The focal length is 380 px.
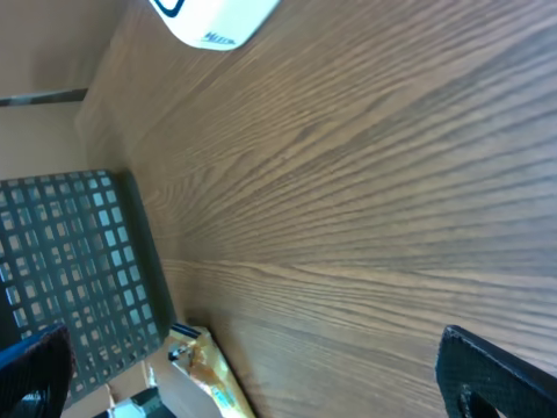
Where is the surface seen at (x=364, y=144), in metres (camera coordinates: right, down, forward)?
(0.060, -0.045, 0.269)

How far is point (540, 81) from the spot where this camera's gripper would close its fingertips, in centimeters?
18.3

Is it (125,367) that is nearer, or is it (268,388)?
(268,388)

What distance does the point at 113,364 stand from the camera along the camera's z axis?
2.015ft

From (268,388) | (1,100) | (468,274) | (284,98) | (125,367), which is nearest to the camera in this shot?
(468,274)

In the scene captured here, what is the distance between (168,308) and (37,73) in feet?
1.66

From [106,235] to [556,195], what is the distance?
61.4cm

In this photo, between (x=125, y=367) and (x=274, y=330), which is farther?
(x=125, y=367)

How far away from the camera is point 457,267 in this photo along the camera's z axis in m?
0.24

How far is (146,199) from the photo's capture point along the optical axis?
2.159ft

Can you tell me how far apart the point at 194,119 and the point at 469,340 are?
41.3 cm

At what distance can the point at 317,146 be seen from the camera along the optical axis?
12.03 inches

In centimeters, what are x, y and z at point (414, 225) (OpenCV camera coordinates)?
(9.0, 1.1, 25.6)

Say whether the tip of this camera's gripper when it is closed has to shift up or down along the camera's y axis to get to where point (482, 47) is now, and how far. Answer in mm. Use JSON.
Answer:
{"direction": "up", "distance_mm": 117}

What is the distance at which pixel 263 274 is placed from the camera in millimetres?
419

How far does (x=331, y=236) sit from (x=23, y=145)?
34.92 inches

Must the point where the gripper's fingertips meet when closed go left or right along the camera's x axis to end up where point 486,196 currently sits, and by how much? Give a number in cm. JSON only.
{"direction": "right", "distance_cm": 12.2}

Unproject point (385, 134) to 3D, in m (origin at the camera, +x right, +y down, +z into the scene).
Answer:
(0.071, -0.050, 0.255)

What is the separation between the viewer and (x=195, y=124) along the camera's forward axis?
44.9cm

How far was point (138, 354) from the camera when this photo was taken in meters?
0.64

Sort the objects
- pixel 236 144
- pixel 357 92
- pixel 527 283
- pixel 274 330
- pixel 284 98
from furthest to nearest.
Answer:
pixel 274 330 → pixel 236 144 → pixel 284 98 → pixel 357 92 → pixel 527 283

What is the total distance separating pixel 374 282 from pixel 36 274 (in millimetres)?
515

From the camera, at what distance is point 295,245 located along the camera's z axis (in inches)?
14.24

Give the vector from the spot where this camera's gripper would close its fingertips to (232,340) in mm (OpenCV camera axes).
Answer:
(-59, 154, 440)

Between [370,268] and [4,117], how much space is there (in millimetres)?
956

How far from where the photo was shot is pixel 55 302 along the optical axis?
0.56m

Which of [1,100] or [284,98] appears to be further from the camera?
[1,100]
